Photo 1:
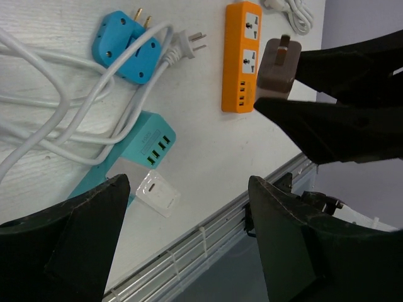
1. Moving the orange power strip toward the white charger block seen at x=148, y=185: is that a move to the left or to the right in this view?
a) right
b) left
b
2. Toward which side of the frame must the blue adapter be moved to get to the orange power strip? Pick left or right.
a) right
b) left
a
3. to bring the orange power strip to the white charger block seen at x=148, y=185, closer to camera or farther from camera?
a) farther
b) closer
b
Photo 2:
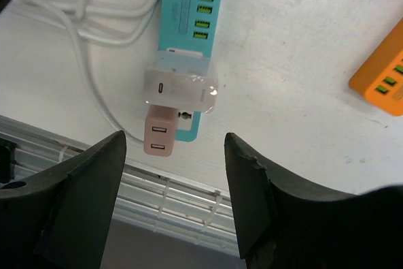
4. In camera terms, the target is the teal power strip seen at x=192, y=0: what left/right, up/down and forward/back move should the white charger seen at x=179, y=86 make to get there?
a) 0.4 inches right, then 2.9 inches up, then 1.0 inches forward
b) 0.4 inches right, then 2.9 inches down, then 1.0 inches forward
a
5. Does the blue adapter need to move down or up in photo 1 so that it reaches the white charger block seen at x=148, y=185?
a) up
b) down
b
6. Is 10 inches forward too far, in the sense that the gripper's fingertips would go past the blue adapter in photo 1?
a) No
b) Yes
b
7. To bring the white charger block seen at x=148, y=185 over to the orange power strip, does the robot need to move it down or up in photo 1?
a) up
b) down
a
